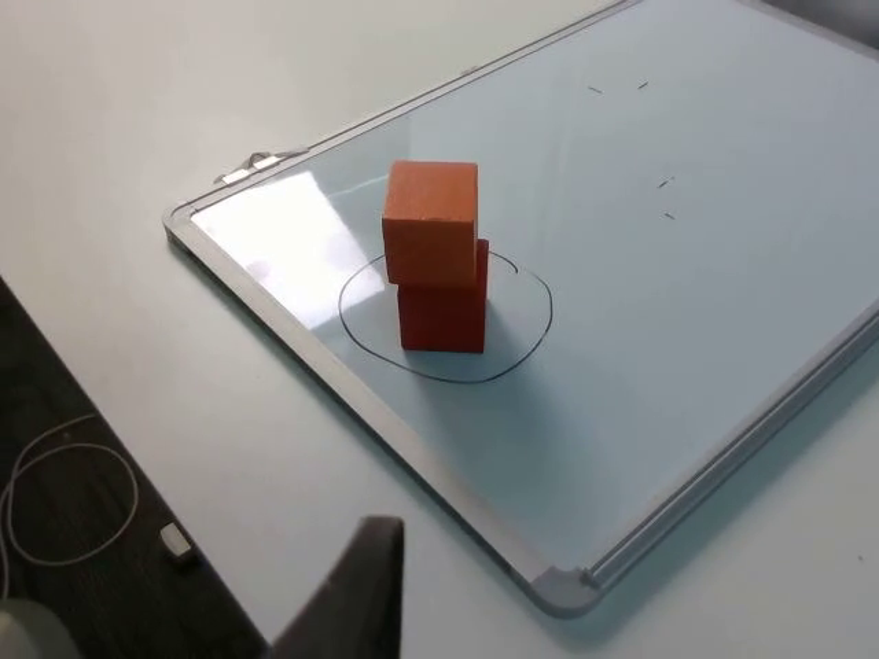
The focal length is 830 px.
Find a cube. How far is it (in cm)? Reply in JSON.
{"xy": [429, 218], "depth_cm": 43.2}
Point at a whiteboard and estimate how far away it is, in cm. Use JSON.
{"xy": [676, 151], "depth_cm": 63.7}
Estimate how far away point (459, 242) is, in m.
0.44
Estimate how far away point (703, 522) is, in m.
0.43
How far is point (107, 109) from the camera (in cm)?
69.1
